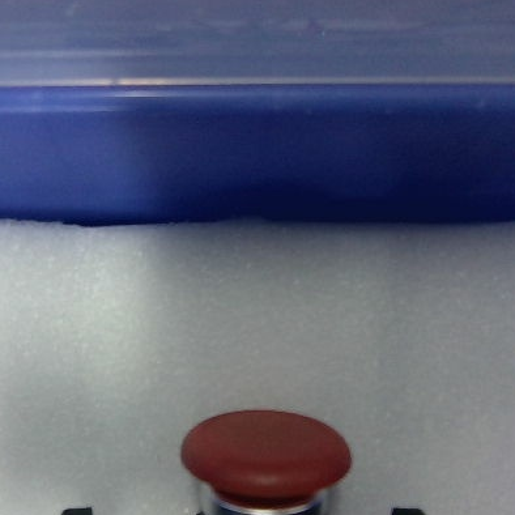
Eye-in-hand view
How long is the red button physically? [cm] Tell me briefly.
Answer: 3.8 centimetres.
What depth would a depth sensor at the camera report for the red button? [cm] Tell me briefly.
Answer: Somewhere near 13.1 centimetres.
